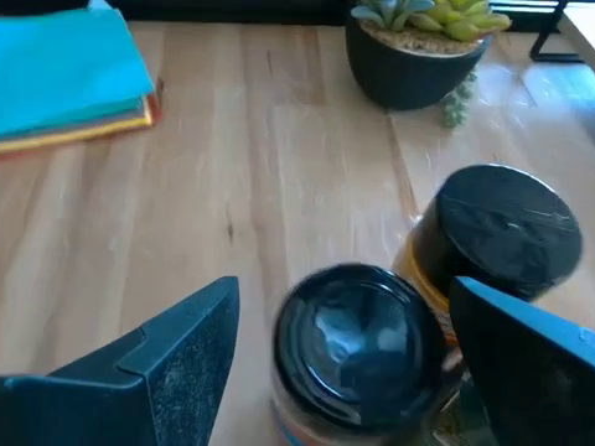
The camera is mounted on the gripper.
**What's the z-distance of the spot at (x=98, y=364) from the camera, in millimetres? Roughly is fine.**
approximately 61 millimetres

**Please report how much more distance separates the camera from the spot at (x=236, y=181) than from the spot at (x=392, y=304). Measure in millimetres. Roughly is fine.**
approximately 150 millimetres

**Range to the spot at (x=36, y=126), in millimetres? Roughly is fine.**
approximately 252 millimetres

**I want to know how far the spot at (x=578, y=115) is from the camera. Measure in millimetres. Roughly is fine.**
approximately 321 millimetres

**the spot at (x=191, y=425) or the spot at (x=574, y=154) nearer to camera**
the spot at (x=191, y=425)

